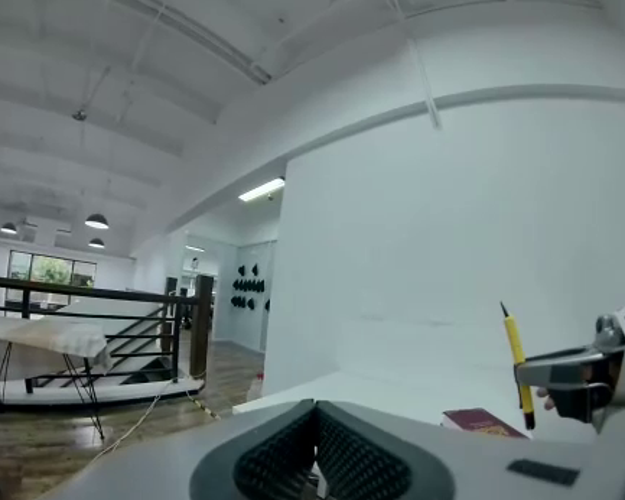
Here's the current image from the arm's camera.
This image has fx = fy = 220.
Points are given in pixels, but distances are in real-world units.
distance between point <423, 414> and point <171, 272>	5.04 m
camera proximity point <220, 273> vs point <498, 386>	Point <498, 386>
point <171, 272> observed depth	4.23 m
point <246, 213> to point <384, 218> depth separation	4.54 m
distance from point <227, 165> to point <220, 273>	3.43 m
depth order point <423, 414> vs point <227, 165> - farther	Point <227, 165>
